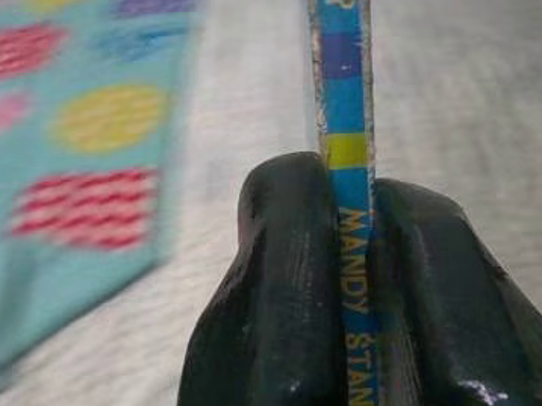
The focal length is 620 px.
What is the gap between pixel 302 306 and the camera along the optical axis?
66 millimetres

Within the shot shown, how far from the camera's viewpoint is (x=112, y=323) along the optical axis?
0.490m

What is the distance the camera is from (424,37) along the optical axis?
77.5 cm

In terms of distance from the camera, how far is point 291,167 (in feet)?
0.288

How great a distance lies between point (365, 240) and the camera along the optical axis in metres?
0.089

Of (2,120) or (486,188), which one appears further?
(2,120)

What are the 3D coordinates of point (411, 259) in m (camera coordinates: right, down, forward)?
(0.017, 0.007, 0.073)

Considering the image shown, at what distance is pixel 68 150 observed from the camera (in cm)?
65.3

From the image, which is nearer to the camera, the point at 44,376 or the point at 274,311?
the point at 274,311

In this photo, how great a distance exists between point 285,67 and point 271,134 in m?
0.134

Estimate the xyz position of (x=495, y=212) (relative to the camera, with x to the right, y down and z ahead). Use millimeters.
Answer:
(202, 9, 541)

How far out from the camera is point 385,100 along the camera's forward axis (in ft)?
2.220

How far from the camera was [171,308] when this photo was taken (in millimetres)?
497

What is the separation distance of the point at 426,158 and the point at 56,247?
0.353 metres

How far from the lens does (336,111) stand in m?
0.087

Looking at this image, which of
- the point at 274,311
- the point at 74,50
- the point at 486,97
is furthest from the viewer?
the point at 74,50

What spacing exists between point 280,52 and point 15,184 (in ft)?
1.148

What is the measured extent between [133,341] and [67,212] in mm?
168

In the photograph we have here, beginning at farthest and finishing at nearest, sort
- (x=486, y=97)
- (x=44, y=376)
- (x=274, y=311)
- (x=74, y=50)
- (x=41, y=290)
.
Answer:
(x=74, y=50)
(x=486, y=97)
(x=41, y=290)
(x=44, y=376)
(x=274, y=311)

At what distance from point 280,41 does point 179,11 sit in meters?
0.175

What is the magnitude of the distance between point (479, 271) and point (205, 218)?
0.505 metres

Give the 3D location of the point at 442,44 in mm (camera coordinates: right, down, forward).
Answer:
(220, -201, 759)

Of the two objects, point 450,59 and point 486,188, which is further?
point 450,59
